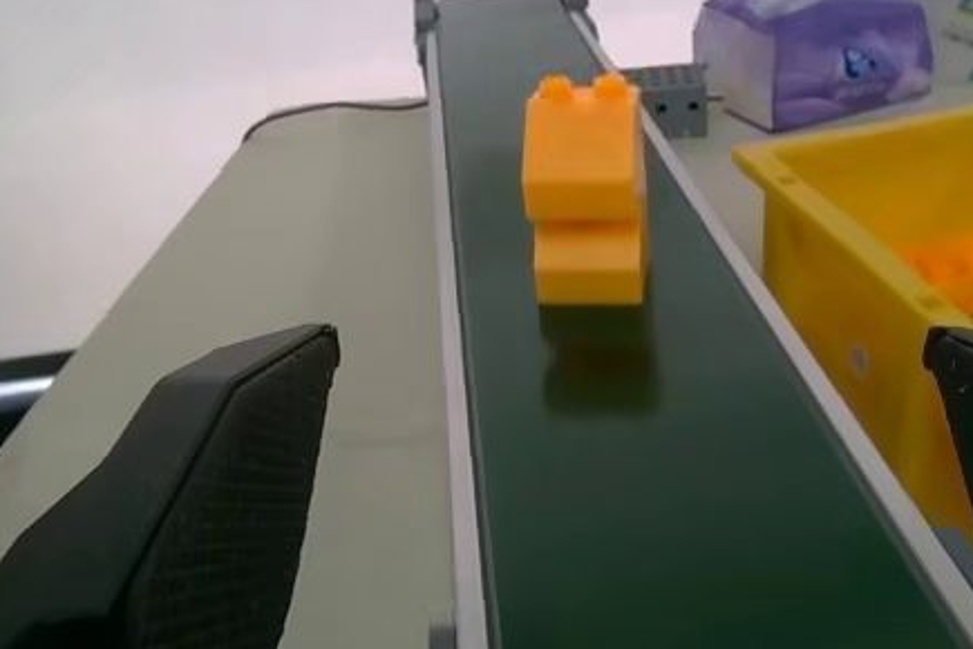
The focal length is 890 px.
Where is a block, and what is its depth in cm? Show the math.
Position in the image: (584, 175)
Edge pixels: (582, 88), (582, 220)
Apparent span = 220 − 88 = 132 px
Actual span ≈ 3.7 cm
Distance from the camera = focal length × actual span / apparent span = 890 × 3.7 / 132 = 24.9 cm
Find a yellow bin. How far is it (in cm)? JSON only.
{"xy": [938, 189], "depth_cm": 35.2}
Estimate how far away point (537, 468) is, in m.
0.190
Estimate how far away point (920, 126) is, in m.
0.340
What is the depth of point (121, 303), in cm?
45.1
